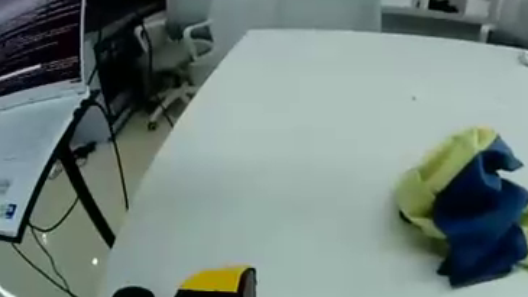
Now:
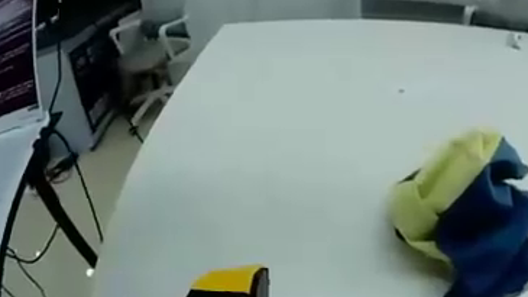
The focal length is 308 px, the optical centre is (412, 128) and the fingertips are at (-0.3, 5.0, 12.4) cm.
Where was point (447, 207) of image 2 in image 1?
[443, 188]
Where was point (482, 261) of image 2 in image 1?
[472, 239]
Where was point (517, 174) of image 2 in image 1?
[508, 166]
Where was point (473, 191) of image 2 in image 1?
[467, 176]
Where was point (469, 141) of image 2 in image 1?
[467, 135]
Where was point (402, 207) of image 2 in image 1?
[406, 189]
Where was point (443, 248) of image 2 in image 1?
[439, 225]
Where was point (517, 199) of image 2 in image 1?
[506, 188]
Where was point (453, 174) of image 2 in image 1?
[450, 161]
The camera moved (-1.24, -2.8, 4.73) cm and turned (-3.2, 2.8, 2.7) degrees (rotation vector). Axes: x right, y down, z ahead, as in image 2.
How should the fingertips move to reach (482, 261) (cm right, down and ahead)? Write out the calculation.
Same point in image 1: (472, 239)
Lens distortion: too large to triangulate
Depth ≈ 25.1 cm
Right of the camera ≈ 6.3 cm
Down from the camera ≈ 11.8 cm
Offset = (right, down, depth) − fingertips = (6.3, 11.8, 25.1) − (-0.3, 5.0, 12.4) = (6.6, 6.8, 12.7) cm
Between the fingers? no
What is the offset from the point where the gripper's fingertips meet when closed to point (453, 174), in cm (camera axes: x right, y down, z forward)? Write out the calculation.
Same point in image 1: (450, 161)
Lens distortion: small
Without the rotation = (450, 161) rotated by (3.2, -2.8, -2.7) degrees = (436, 142)
Disparity in y = 142 − 174 = -32 px
Pixels from centre = 142 − 128 = 14 px
Depth = (focal length × move down − pixels from centre × move ahead) / disparity = (308 × (-2.8) − 14 × 4.73) / (-32) = (-862.4 − 66.22) / (-32) = -928.62 / (-32) = 29.0 cm
Right of the camera ≈ 4.0 cm
Down from the camera ≈ 4.4 cm
Offset = (right, down, depth) − fingertips = (4.0, 4.4, 29.0) − (-0.3, 5.0, 12.4) = (4.3, -0.6, 16.6) cm
Between the fingers? no
